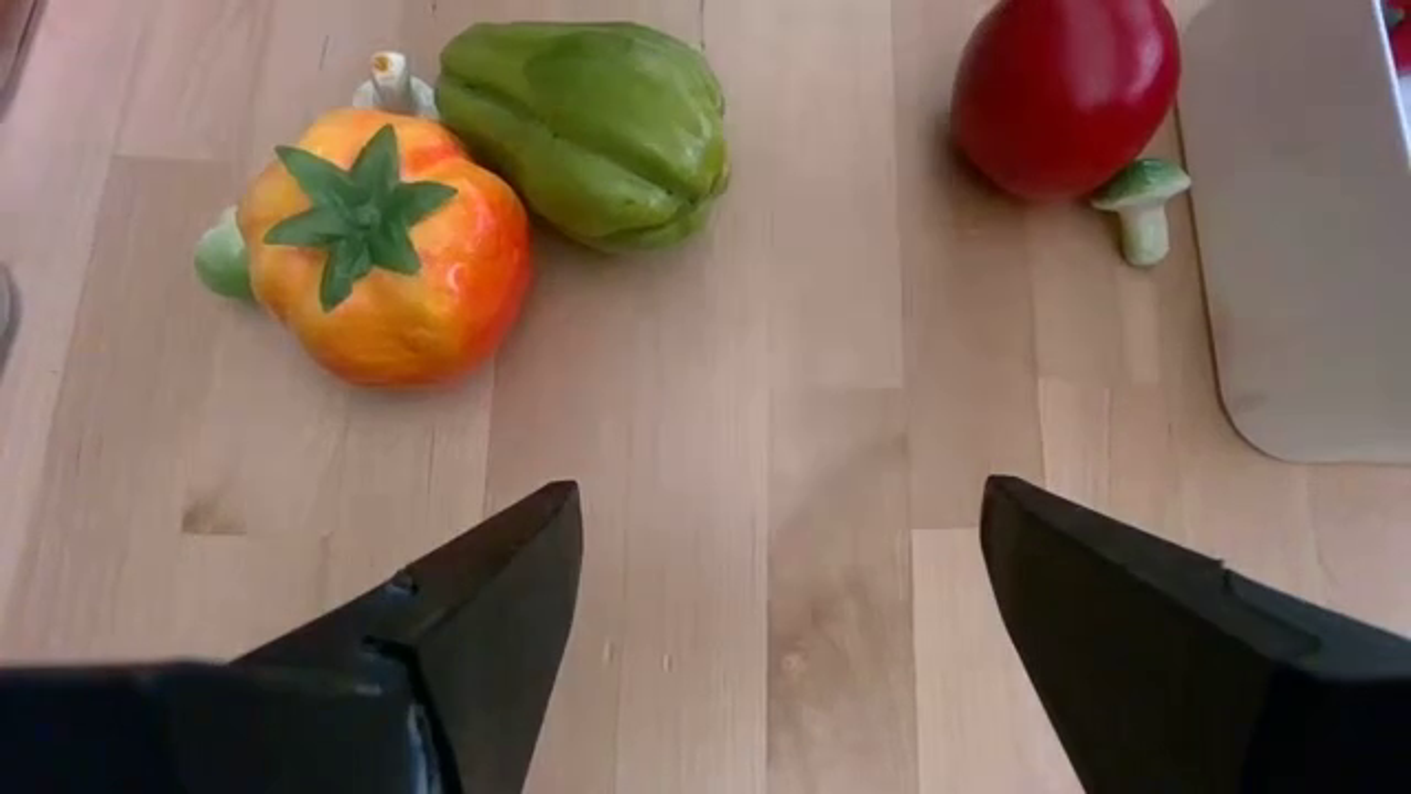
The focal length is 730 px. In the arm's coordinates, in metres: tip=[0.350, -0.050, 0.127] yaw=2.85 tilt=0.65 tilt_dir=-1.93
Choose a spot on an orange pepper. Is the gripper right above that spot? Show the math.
Orange pepper: at (400, 331)
Where the gripper would land: (717, 572)
Gap right in the picture ≈ -0.090 m
Gap up in the picture ≈ 0.059 m
Picture right, in the arm's axes = (cos(yaw), sin(yaw)) = (cos(2.85), sin(2.85)) = (-0.958, 0.287)
Picture up, in the arm's axes = (-sin(yaw), cos(yaw)) = (-0.287, -0.958)
Move = gap right · picture right + gap up · picture up = -0.090 · (-0.958, 0.287) + 0.059 · (-0.287, -0.958) = (0.069, -0.082) m
Target = tip + move = (0.350, -0.050) + (0.069, -0.082) = (0.419, -0.132) m
Distance to move = √(0.069² + (-0.082)²) = 0.107 m
Lined up (within 0.02 m)? 0.107 ≥ 0.02, so no
